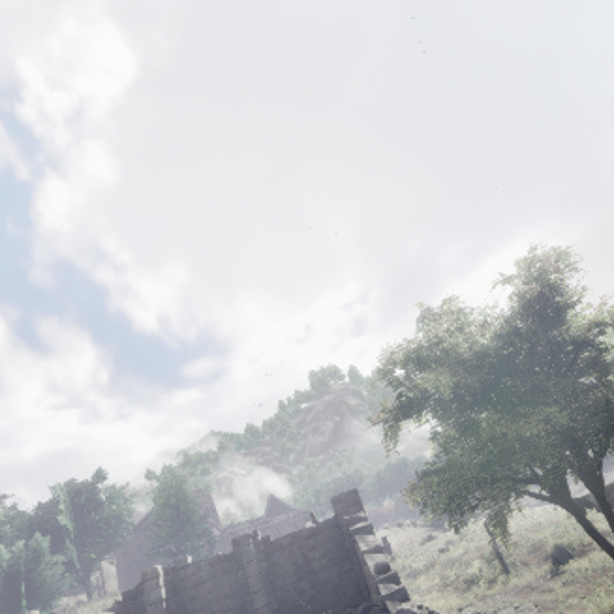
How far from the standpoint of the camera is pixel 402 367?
18084 mm

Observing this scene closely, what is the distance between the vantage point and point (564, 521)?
2818 cm

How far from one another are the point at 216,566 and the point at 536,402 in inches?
738

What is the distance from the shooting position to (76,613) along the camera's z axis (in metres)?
38.5

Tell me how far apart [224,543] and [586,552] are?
51899 millimetres

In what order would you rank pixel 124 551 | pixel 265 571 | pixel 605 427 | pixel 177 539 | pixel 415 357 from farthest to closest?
1. pixel 124 551
2. pixel 177 539
3. pixel 265 571
4. pixel 415 357
5. pixel 605 427

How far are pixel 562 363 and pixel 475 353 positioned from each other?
3209 millimetres

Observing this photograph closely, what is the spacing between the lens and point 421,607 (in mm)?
20294

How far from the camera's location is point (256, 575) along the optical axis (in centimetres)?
2792

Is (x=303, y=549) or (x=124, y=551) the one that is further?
(x=124, y=551)

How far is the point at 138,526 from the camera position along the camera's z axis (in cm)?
8189

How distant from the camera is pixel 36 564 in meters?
46.5

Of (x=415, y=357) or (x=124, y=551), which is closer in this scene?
(x=415, y=357)

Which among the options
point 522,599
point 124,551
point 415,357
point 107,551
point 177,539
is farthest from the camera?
point 124,551

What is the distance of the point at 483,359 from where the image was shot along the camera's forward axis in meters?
16.8

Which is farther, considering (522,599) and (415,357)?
(522,599)

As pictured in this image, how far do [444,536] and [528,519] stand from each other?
12079 mm

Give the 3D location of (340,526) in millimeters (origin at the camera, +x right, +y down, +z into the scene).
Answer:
(1472, 9842, 28795)

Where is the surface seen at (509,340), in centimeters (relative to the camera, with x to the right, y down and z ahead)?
(587, 89, 1790)

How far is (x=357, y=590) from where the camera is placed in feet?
92.0

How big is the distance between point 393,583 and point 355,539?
10.7 ft

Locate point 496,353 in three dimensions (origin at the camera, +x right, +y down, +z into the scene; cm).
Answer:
(502, 116, 1641)

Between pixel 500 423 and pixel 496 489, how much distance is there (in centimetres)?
220
